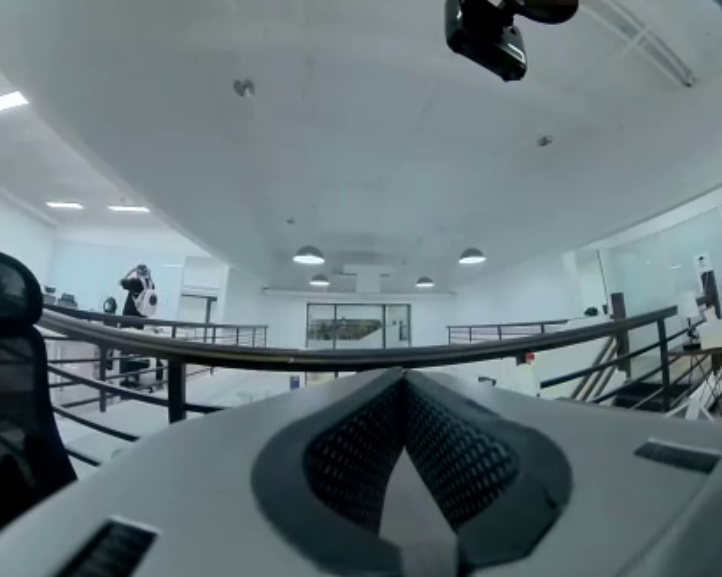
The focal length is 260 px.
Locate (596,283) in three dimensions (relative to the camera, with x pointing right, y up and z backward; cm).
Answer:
(492.1, -10.6, -428.7)

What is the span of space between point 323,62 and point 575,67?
2723 millimetres

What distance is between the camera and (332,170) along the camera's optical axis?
158.11 inches

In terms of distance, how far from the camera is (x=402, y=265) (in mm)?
7936

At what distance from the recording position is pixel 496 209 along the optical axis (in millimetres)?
4919

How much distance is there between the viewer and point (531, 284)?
16.285ft

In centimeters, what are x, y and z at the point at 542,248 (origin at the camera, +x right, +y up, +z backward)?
(325.8, 63.0, -402.8)

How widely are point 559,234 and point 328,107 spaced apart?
4.111 metres

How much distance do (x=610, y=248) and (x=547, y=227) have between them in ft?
5.844

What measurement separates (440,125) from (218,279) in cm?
540.8

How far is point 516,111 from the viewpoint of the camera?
2394mm

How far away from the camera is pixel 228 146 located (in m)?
3.378

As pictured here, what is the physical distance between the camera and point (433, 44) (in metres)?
1.746

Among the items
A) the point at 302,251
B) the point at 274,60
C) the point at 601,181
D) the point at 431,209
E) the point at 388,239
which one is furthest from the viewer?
the point at 388,239

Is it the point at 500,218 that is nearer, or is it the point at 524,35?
the point at 524,35

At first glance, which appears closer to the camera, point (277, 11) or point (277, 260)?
point (277, 11)

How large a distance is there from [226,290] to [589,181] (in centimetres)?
708.9

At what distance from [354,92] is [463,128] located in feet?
4.964

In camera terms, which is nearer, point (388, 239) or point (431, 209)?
point (431, 209)

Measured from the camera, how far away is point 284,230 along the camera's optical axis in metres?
6.274

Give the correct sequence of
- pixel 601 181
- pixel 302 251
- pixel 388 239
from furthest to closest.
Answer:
pixel 388 239
pixel 302 251
pixel 601 181

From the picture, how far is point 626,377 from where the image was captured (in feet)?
8.731

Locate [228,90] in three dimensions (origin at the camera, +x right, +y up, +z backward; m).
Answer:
(-1.622, 2.160, -2.397)
